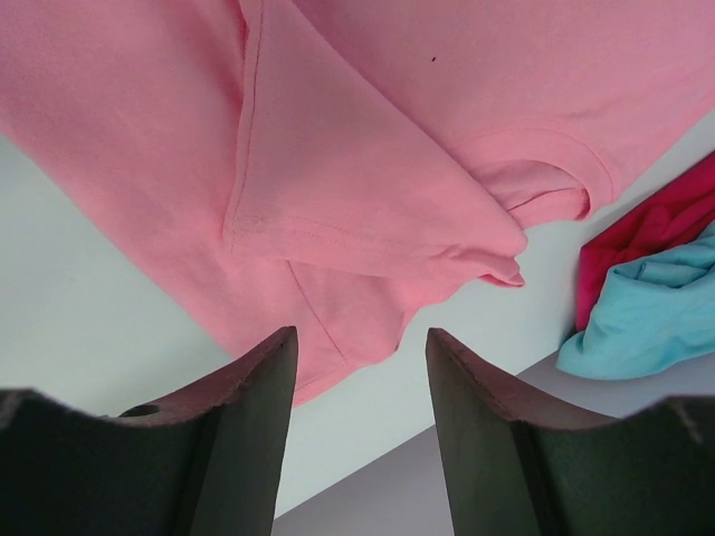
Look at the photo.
Input: Out of the spot at <389, 373> and the spot at <302, 369>, which is closer in? Answer in a sentence.
Output: Looking at the spot at <389, 373> and the spot at <302, 369>, what sits nearer the lens is the spot at <302, 369>.
Input: The spot at <51, 130> vs the spot at <572, 66>, which is nearer the lens? Answer in a sentence.
Output: Between the spot at <51, 130> and the spot at <572, 66>, the one that comes first in depth is the spot at <51, 130>.
Input: So how far is the spot at <345, 419> from the spot at <404, 97>, in mm? Answer in a sentence.
Output: The real-world distance between the spot at <345, 419> and the spot at <404, 97> is approximately 251 millimeters.
Input: Okay, how far behind the spot at <404, 97> does the spot at <345, 419> sit, in mm? Answer in a sentence.
Output: The additional distance from the camera to the spot at <345, 419>, beyond the spot at <404, 97>, is 157 millimeters.
Input: What's the length of the vector from the spot at <572, 66> to the spot at <302, 369>, in mm? Answer in a sentence.
Output: The distance from the spot at <572, 66> to the spot at <302, 369> is 217 millimeters.
Input: Along the viewing direction, how far away is the spot at <144, 362>, in mm? Answer in a sentence.
Output: The distance from the camera to the spot at <144, 362> is 238 millimeters.
Input: Now find how far the spot at <144, 362> is from the spot at <389, 373>. In mm, please. Answer in a sentence.
Output: In the real scene, the spot at <389, 373> and the spot at <144, 362> are separated by 169 millimeters, point to point.
